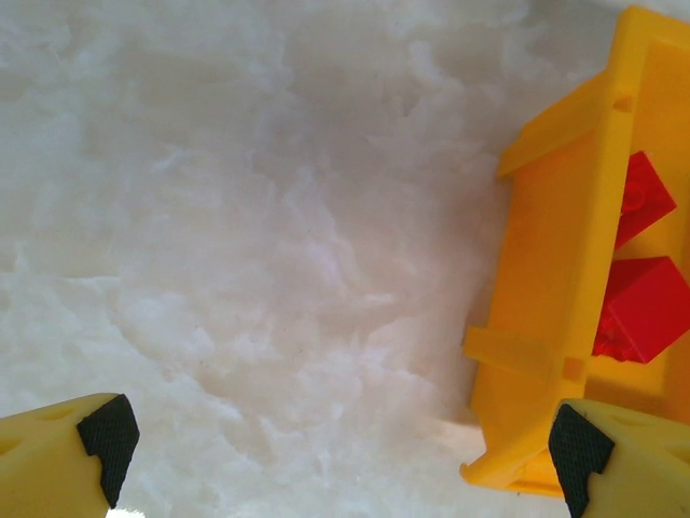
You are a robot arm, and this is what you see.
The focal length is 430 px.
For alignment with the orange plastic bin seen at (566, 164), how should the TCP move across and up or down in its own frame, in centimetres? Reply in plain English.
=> The sideways and vertical offset from the gripper's axis to the orange plastic bin seen at (566, 164) is 8.6cm to the right and 3.5cm up.
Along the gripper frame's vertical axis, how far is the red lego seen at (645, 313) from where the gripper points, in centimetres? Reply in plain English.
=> For the arm to point straight at the red lego seen at (645, 313), its up/down shift in the end effector's frame is 2.8cm down.
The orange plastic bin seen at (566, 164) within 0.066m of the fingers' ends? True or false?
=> false
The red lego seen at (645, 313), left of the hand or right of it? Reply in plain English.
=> To grasp the red lego seen at (645, 313), the jaws have to slide right.
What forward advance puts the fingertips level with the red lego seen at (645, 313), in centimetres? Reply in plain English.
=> Only counting the approach direction, the red lego seen at (645, 313) is forward of the fingertip plane by 8.5cm.
